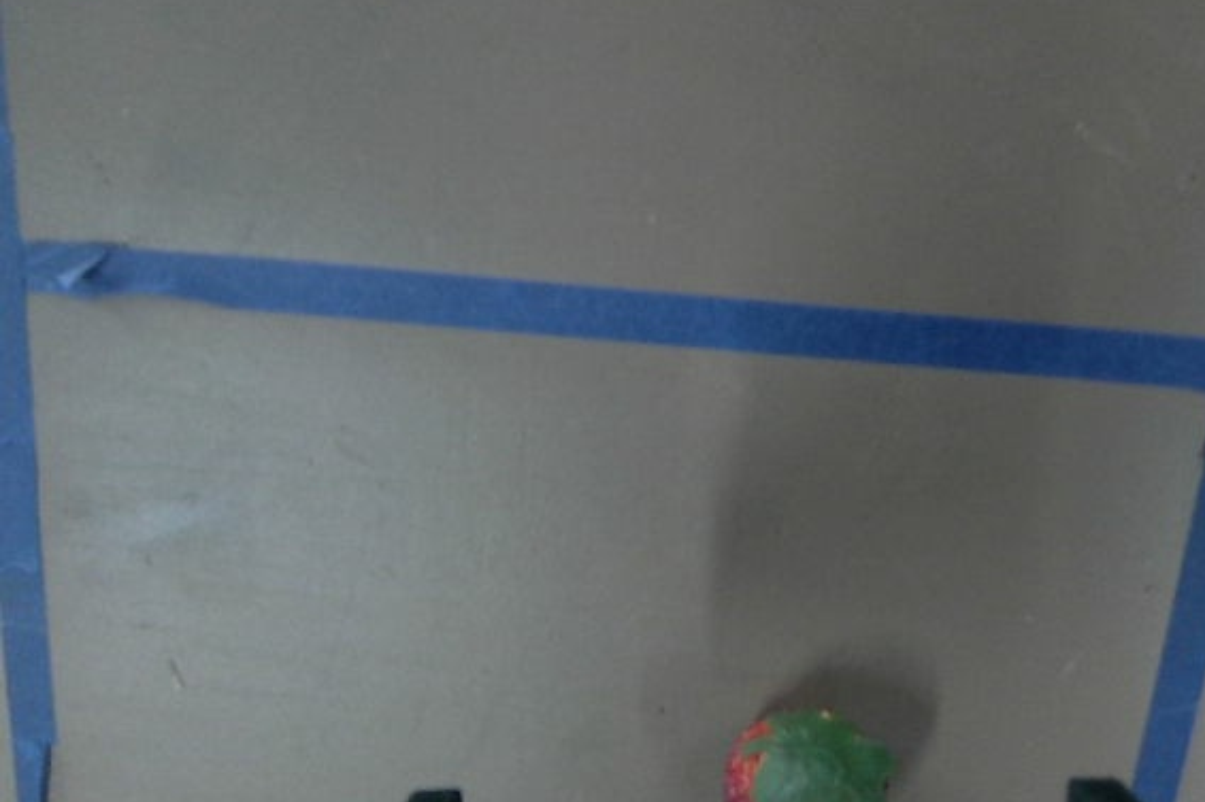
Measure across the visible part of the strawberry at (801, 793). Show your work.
Physical size ≈ 3.0 cm
Edges: (727, 793), (884, 793)
Size in the image = 884 - 727 = 157 px
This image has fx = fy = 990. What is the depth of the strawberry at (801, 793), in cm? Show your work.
Distance = focal length × physical size / size in the image = 990 × 3.0 / 157 = 18.9 cm
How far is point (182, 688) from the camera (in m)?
0.208
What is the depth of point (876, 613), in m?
0.202
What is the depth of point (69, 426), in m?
0.194
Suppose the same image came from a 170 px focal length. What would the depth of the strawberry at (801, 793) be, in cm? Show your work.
Distance = focal length × physical size / size in the image = 170 × 3.0 / 157 = 3.2 cm
